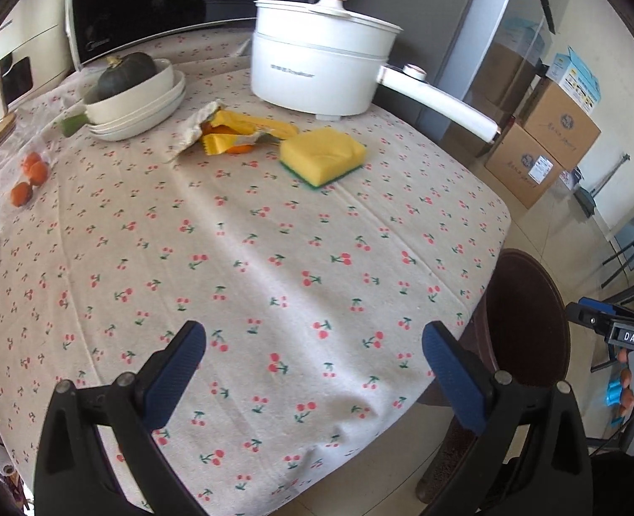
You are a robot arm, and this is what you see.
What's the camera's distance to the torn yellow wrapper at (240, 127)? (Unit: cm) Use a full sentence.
Measured from the camera, the torn yellow wrapper at (240, 127) is 23.1 cm away.

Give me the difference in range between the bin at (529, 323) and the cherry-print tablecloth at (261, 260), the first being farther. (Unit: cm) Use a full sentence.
The range offset of the bin at (529, 323) beyond the cherry-print tablecloth at (261, 260) is 15.4 cm.

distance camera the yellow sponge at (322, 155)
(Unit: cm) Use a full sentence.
Relative to the camera, the yellow sponge at (322, 155) sits at a depth of 25.4 cm.

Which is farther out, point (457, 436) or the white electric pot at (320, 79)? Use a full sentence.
In this photo, of point (457, 436) and the white electric pot at (320, 79), the more distant one is point (457, 436).

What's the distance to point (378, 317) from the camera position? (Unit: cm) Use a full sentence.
In this image, the depth of point (378, 317) is roughly 20.0 cm.

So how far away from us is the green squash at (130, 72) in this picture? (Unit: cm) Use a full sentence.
The green squash at (130, 72) has a depth from the camera of 21.2 cm.

